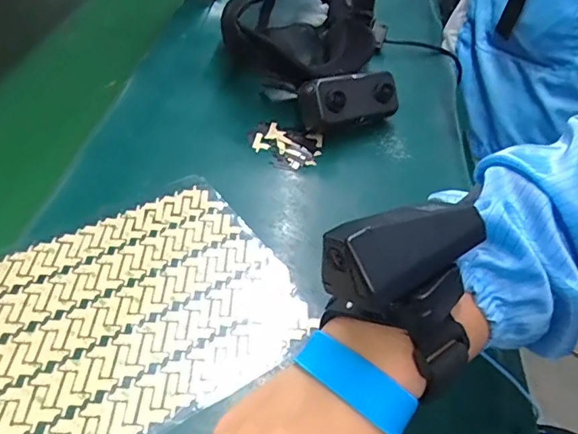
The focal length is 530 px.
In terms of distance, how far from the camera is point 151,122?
1.673ft

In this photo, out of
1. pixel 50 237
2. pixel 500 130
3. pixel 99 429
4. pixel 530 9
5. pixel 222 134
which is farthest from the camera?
pixel 500 130

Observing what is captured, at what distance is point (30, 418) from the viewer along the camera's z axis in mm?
296

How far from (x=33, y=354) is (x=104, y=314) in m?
0.047

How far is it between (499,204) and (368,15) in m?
0.414

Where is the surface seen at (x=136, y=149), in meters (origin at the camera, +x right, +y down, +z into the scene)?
(-0.139, -0.062, 0.478)

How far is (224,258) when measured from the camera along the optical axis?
1.293 feet

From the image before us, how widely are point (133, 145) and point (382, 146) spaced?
240 mm

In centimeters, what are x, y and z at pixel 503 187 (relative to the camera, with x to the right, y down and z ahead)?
(10.9, -1.5, 27.1)

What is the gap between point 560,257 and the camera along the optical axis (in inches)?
9.72

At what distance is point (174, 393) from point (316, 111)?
284 mm

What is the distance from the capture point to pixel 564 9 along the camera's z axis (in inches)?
26.21

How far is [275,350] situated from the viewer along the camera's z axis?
34.1 centimetres

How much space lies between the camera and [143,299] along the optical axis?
361mm

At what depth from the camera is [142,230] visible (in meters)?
0.405

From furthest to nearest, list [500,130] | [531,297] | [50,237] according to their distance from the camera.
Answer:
[500,130] > [50,237] > [531,297]

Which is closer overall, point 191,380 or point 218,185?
point 191,380

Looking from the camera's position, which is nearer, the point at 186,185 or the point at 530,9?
the point at 186,185

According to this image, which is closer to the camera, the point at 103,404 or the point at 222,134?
the point at 103,404

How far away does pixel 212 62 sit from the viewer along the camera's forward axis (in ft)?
1.956

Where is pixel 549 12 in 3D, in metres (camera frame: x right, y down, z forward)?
(0.335, -0.263, 0.677)

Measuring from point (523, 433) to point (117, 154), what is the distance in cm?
37.4

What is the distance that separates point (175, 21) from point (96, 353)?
0.489 metres
